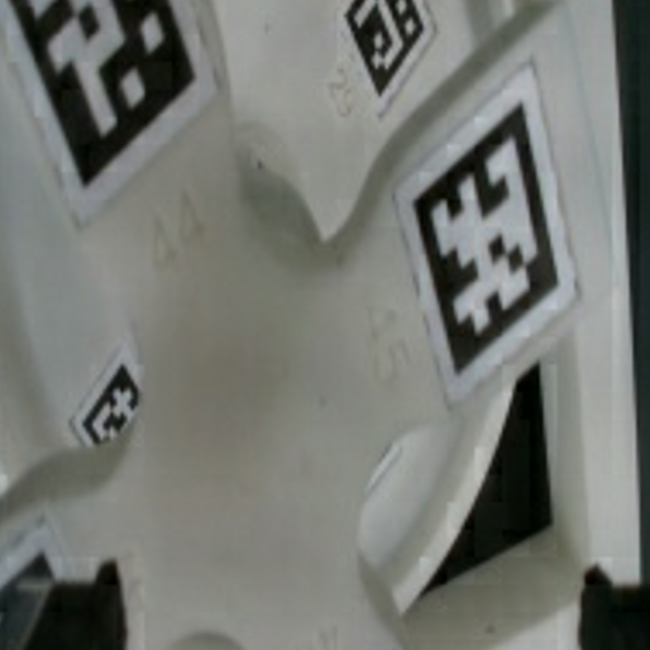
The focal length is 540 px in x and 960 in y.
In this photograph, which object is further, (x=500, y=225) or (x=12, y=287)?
(x=12, y=287)

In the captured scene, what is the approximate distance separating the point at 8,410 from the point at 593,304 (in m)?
0.181

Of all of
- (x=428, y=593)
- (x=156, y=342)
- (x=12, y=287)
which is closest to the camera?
(x=156, y=342)

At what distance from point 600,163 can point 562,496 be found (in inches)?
3.11

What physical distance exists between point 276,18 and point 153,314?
111 millimetres

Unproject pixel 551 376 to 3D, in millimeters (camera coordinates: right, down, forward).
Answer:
(86, 11, 208)

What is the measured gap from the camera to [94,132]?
82 mm

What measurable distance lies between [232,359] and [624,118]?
18.2cm

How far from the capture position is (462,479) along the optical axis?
0.685 feet

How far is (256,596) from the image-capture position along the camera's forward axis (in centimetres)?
9.7

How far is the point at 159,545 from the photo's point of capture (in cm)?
9.3

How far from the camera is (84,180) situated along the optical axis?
0.083 m

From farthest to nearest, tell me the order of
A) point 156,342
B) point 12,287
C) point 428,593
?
point 428,593, point 12,287, point 156,342

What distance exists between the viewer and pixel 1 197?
0.587 feet

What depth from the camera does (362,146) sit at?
19.2cm

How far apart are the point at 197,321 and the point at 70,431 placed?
0.427 ft

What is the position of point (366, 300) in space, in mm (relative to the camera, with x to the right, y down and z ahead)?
(7, -2, 91)

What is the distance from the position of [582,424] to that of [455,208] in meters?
0.128

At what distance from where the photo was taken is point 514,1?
179 mm

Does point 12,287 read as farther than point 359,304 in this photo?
Yes

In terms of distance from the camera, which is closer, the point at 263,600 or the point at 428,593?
the point at 263,600

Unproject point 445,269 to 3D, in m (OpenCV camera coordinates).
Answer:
(0.020, -0.005, 0.092)

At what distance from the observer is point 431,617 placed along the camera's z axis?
221 millimetres
